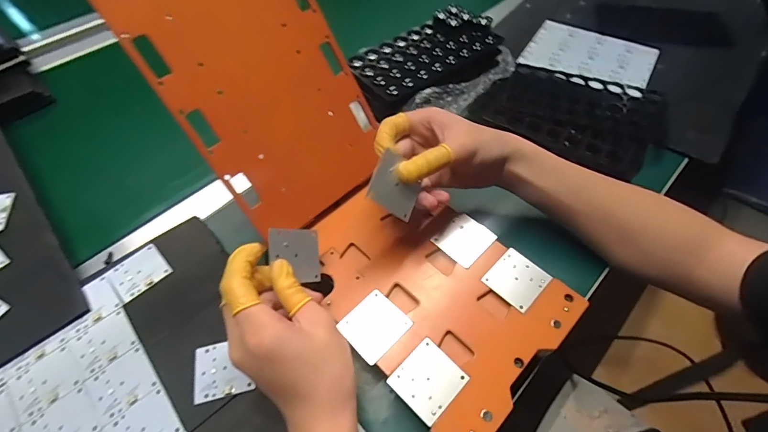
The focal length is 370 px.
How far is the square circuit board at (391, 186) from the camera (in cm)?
30.3
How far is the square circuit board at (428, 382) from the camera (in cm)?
28.8
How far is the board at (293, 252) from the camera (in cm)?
30.6
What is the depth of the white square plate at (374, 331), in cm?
31.2
